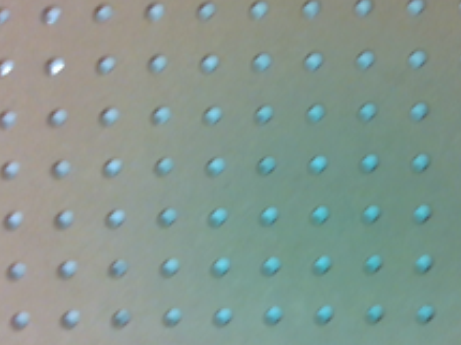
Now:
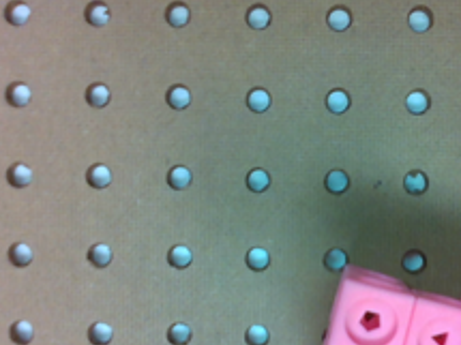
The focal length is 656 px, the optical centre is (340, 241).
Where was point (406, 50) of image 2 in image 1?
[370, 342]
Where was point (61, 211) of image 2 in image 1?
out of view
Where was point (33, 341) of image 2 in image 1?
out of view
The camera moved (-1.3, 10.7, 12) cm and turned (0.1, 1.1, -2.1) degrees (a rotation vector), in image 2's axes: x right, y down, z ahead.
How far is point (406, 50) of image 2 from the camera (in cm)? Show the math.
Match in image 1: (370, 342)
Lens distortion: small
With the camera's turn undone = (370, 342) rotated by (-0.1, -1.1, 2.1) degrees = (354, 344)
Parallax in y = 344 - 50 = 294 px
Pixels from centre = 344 - 241 = 103 px
Depth = (focal length × move down - pixels from centre × move ahead) / parallax = (656 × 10.7 - 103 × 12) / 294 = (7019.2 - 1236) / 294 = 5783.2 / 294 = 19.7 cm
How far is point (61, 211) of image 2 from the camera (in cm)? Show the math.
Match in image 1: out of view, so can't triangulate
Depth ≈ 20.1 cm
